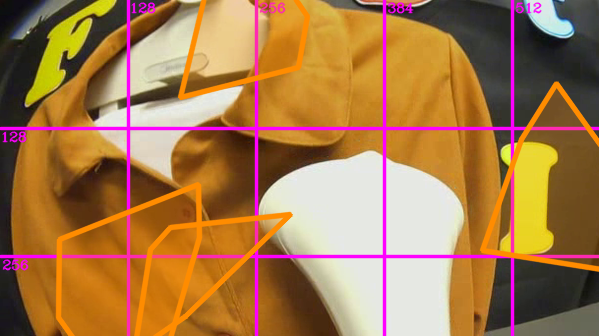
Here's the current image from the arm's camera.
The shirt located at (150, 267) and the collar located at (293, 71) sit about 162 millimeters from each other.
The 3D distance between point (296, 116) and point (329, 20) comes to 89 millimeters.
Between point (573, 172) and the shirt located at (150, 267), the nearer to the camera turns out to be the shirt located at (150, 267).
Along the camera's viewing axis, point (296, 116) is 180 millimeters out.
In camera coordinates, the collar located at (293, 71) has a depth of 182 millimeters.
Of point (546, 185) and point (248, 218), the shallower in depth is point (248, 218).
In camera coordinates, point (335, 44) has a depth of 195 millimeters.
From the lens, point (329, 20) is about 203 millimeters away.
